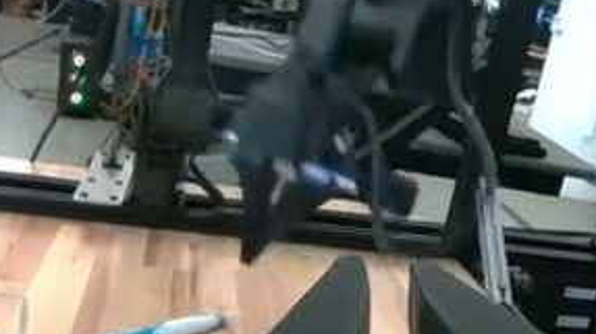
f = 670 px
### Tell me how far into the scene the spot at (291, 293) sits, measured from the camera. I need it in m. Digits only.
0.547

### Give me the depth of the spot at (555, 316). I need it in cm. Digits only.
69.1

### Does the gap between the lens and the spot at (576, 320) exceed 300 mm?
Yes.

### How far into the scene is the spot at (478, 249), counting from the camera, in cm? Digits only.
66.1

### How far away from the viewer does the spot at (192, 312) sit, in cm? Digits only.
49.2

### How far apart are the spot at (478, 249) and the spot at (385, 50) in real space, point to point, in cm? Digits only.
31.8

